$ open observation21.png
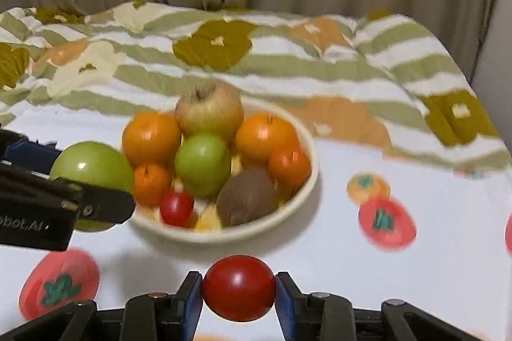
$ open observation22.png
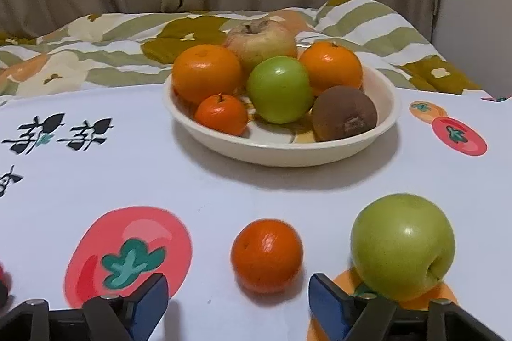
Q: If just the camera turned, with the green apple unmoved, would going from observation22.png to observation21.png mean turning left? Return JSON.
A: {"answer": "no"}
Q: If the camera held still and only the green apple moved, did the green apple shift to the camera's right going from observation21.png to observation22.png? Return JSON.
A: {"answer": "yes"}
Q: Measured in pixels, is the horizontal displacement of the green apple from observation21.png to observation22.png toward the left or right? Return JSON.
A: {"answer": "right"}
